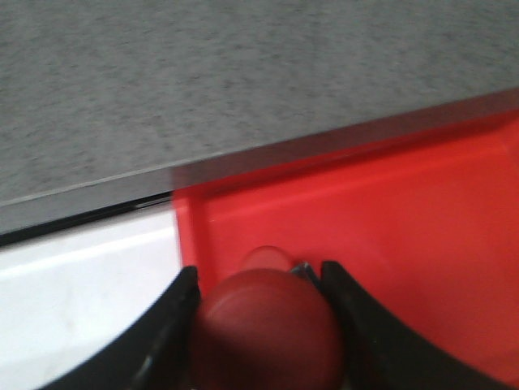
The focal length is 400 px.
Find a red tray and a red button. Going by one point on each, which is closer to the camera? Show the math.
Red tray: pixel (405, 236), depth: about 35.3 cm
Red button: pixel (268, 329), depth: about 8.8 cm
Comparison: 8.8 < 35.3
Closer to the camera: red button
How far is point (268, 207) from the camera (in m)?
0.37
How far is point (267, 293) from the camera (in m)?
0.09
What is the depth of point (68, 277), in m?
0.36
